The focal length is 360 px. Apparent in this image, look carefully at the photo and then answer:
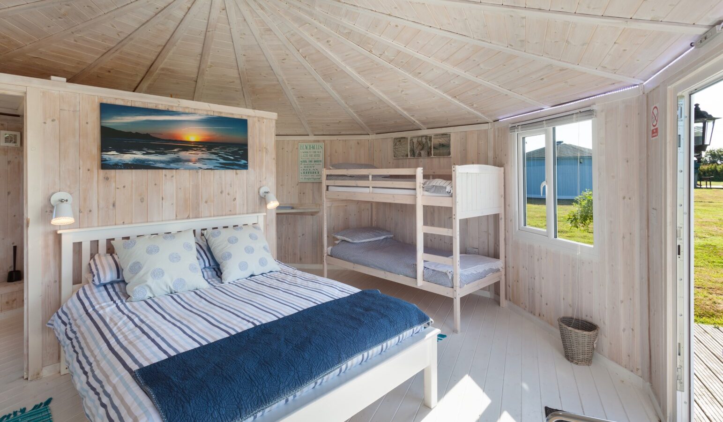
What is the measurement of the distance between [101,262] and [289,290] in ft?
4.47

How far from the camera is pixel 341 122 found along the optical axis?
4977 mm

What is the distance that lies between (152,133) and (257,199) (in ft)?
3.61

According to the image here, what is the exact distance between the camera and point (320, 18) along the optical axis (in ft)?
8.64

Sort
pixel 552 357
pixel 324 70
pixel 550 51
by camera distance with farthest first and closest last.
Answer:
pixel 324 70, pixel 552 357, pixel 550 51

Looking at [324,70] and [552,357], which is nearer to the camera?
[552,357]

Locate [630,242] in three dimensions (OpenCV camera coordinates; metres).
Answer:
(1.86, 0.22, 2.50)

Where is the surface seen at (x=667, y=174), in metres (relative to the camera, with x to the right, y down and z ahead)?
(1.70, -0.20, 2.01)

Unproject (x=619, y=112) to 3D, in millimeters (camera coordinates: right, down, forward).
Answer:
(1830, -697, 2570)

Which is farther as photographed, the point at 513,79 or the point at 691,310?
the point at 513,79

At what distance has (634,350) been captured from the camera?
2.48 metres

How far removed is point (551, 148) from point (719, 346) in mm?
1857

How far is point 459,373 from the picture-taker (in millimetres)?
2600

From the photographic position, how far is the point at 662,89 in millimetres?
2076

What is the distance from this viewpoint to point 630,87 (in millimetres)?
2471

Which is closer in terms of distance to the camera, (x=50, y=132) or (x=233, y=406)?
(x=233, y=406)

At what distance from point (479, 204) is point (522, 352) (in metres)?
1.36

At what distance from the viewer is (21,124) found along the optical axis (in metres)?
3.75

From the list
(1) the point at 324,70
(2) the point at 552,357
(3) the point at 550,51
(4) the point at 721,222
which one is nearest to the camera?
(4) the point at 721,222

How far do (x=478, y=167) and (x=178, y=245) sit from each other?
107 inches

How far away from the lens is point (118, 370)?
5.13ft

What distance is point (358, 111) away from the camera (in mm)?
4574

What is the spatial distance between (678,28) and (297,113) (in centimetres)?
388
